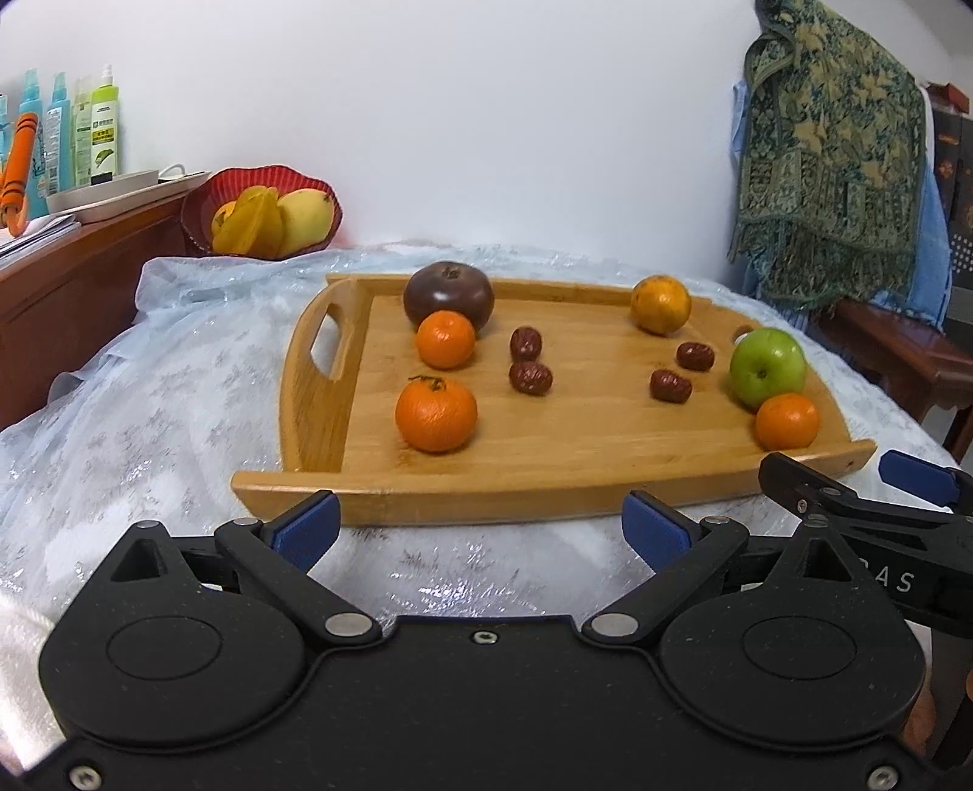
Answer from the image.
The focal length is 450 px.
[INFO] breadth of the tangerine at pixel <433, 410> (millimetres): 39
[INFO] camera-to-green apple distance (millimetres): 253
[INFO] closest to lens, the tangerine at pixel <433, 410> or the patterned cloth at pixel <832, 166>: tangerine
